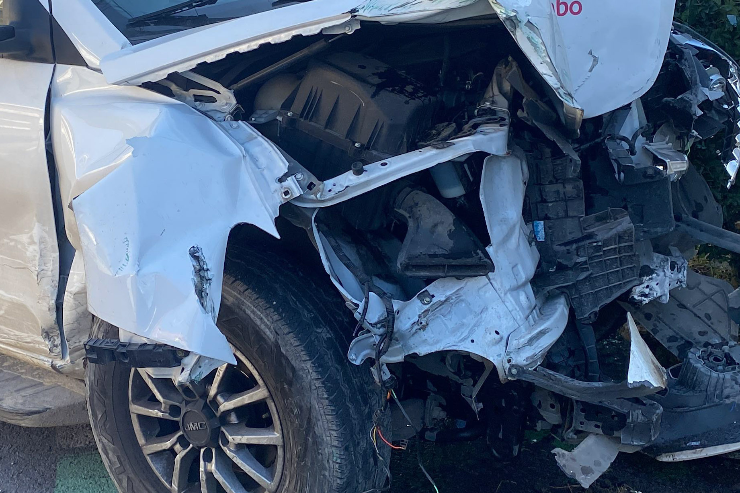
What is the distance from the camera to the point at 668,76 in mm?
3139

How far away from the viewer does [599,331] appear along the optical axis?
3.20 metres

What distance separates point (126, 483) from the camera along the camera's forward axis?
9.77 feet

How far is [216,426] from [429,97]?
1110mm

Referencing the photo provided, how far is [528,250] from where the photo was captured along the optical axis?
2.70 meters

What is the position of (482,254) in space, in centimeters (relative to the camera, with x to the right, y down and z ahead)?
(30, 2, 262)

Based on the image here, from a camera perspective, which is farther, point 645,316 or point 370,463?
point 645,316

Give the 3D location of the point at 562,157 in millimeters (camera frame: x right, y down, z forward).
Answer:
(537, -250, 2739)

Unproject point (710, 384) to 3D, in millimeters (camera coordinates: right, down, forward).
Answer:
(1049, 424, 3065)

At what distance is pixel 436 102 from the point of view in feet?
9.14

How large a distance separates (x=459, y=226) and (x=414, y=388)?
593 millimetres

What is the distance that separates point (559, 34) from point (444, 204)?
1.95ft

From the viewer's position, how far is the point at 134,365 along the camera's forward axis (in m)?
2.49

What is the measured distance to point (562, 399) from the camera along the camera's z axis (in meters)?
2.78

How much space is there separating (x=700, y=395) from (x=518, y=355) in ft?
2.65

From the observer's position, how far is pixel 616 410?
2.67 m

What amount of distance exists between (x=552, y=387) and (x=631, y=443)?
13.5 inches

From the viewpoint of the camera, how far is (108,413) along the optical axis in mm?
2913

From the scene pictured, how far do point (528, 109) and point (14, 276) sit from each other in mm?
1599
